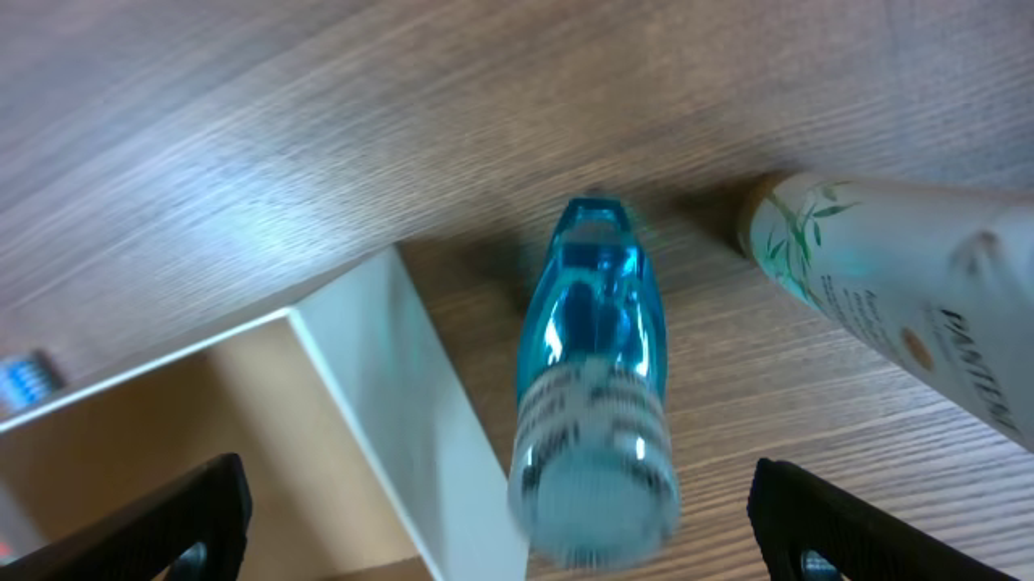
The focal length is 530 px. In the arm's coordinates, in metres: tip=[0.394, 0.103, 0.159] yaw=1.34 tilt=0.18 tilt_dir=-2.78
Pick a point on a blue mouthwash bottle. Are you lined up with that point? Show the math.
Blue mouthwash bottle: pixel (593, 483)
Spot straight below the gripper: (511, 480)
Offset right in the image ≈ 0.014 m
Offset up in the image ≈ 0.001 m
Image right, in the arm's axes = (cos(yaw), sin(yaw)) = (cos(1.34), sin(1.34)) = (0.229, 0.973)
Image up, in the arm's axes = (-sin(yaw), cos(yaw)) = (-0.973, 0.229)
Move = offset right × image right + offset up × image up = 0.014 × (0.229, 0.973) + 0.001 × (-0.973, 0.229) = (0.002, 0.014) m
New position = tip + move = (0.394, 0.103) + (0.002, 0.014) = (0.396, 0.117) m
Length of the move = √(0.002² + 0.014²) = 0.014 m
Lined up (within 0.02 m)? 0.014 < 0.02, so yes
